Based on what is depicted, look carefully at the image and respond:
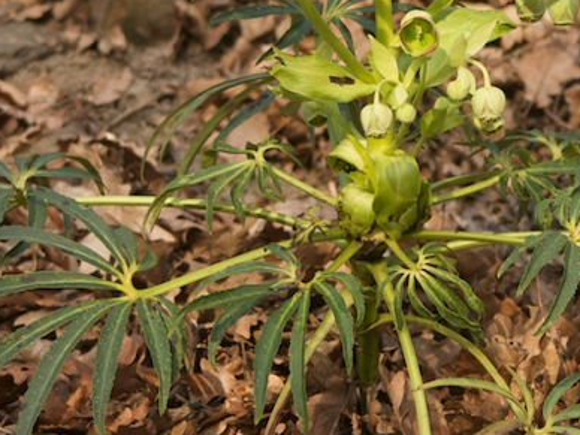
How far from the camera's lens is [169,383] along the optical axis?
1786 millimetres

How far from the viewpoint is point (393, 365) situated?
2349 mm

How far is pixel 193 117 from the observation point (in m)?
3.10

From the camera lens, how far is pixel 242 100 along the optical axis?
2.31m

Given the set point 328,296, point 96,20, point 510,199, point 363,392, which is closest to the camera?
point 328,296

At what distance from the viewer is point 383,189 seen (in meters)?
1.83

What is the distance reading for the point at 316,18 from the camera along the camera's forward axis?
6.18 ft

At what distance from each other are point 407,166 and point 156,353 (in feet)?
1.52

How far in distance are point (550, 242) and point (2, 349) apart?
33.2 inches

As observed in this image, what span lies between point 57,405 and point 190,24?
4.30ft

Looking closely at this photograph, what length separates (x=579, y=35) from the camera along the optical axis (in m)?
3.11

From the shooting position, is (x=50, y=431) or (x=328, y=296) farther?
(x=50, y=431)

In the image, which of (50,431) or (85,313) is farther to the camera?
(50,431)

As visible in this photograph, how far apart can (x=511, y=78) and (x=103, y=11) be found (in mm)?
1148

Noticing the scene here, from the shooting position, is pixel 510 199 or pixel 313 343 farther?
pixel 510 199

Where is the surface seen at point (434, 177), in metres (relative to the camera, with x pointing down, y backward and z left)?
(-0.10, -2.84, -0.34)

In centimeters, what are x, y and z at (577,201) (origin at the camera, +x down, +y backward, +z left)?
(-3, -189, -46)

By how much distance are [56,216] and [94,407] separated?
102 centimetres

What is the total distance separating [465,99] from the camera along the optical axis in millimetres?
1853

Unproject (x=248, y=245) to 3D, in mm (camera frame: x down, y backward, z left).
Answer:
(59, -2616, 86)

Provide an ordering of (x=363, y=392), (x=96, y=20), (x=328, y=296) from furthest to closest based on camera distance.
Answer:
1. (x=96, y=20)
2. (x=363, y=392)
3. (x=328, y=296)

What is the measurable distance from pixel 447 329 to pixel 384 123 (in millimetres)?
404

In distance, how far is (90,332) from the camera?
2506mm
